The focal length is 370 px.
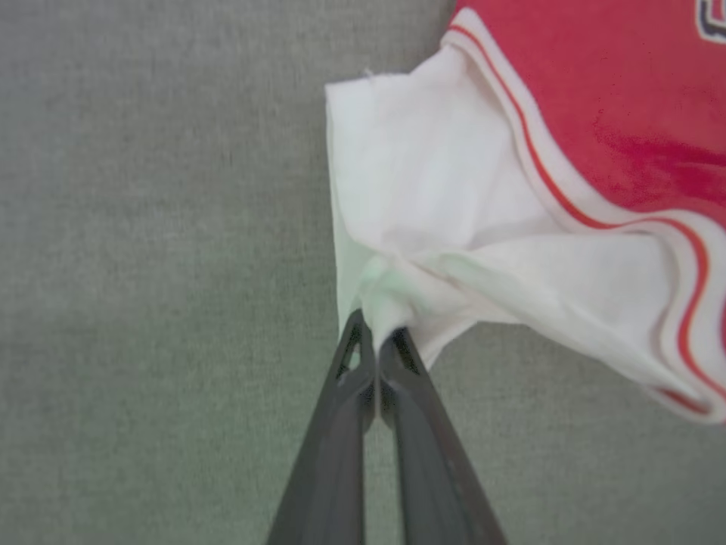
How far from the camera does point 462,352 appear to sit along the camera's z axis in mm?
126

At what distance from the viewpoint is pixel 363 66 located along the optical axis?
0.410 feet

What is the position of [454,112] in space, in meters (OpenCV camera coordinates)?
(0.031, -0.055, 0.123)

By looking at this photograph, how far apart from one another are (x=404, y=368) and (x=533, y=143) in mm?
94

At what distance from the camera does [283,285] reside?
0.404 feet

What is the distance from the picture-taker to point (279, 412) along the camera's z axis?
0.125m

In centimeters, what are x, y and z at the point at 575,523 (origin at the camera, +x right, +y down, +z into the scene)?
(8.0, 9.5, 13.4)

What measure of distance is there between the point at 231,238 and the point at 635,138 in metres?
0.146

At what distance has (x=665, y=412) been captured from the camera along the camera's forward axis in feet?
0.425

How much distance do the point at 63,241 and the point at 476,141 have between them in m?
0.141

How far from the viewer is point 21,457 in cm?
12.2

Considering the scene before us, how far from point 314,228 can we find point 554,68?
0.102 metres

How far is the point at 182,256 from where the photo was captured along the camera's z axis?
122 millimetres

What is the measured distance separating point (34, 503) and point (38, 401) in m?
0.035

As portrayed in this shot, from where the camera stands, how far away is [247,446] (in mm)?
125

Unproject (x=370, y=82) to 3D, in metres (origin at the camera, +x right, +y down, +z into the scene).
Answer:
(0.002, -0.063, 0.120)

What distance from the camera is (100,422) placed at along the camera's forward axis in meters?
0.122

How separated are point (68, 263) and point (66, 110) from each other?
53mm
